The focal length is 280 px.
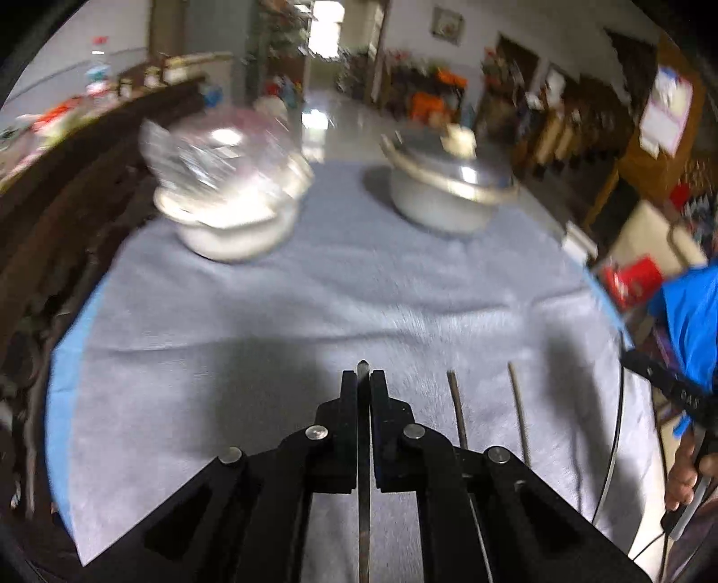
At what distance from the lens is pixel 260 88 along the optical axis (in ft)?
7.503

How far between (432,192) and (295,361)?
26.8 cm

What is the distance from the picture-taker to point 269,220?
25.2 centimetres

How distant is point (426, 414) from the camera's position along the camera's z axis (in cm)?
22.3

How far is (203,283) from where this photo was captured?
0.270m

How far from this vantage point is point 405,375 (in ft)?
0.797

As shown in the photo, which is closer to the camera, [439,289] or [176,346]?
[176,346]

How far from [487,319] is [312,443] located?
0.280m

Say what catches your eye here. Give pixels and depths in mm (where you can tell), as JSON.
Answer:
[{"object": "grey cloth", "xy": [225, 359], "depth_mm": 225}, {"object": "lidded metal pot", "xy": [444, 189], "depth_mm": 308}, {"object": "round table", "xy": [70, 386]}, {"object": "white bowl", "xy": [234, 224], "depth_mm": 228}]

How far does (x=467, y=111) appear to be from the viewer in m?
3.386

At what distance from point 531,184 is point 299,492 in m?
3.156

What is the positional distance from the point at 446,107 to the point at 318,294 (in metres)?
4.133

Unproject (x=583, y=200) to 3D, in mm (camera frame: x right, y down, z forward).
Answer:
(2101, -1009, 1781)

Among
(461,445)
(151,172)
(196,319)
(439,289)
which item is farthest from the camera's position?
(151,172)

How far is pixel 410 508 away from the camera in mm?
171

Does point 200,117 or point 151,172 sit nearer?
point 200,117

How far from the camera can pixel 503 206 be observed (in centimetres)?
50.3

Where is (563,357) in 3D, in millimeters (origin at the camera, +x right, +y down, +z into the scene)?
(266, 64, 281)
